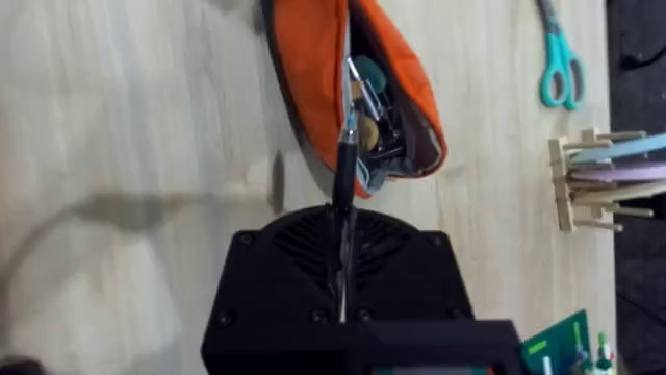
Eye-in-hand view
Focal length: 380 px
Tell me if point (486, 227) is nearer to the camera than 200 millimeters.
No.

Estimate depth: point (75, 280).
304 millimeters.

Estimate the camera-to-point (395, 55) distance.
311 millimeters.

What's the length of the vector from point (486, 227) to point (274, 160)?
278 millimeters.

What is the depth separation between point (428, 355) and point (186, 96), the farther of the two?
231 millimeters.

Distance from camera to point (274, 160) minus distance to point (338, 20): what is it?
70 millimeters.

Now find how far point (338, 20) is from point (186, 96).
146 millimeters.

